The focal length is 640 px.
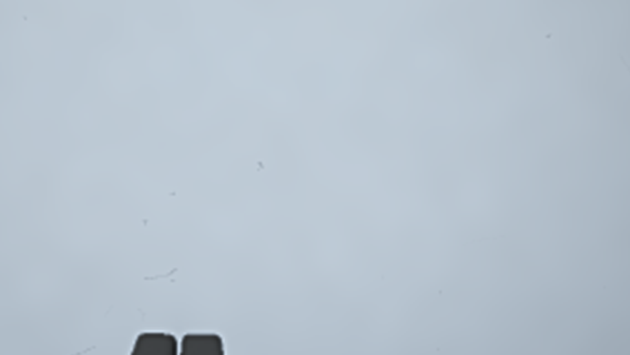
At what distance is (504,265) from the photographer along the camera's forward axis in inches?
7.86

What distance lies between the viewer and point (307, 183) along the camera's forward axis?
18.1 cm

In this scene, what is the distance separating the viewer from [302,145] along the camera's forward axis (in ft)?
0.581

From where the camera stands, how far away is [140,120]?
168 millimetres

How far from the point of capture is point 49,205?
6.80 inches
